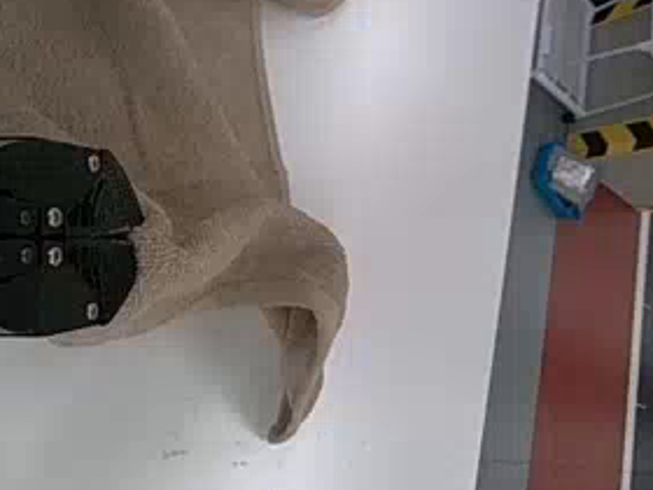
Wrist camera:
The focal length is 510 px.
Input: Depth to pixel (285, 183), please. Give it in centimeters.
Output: 36.4 centimeters.
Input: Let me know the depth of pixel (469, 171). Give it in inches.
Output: 20.2 inches.
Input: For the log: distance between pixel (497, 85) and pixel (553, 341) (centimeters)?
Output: 184.2 centimeters.
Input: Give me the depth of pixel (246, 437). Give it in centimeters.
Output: 34.8 centimeters.
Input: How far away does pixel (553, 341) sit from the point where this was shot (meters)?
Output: 2.131 meters.
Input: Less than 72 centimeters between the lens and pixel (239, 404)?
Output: Yes.
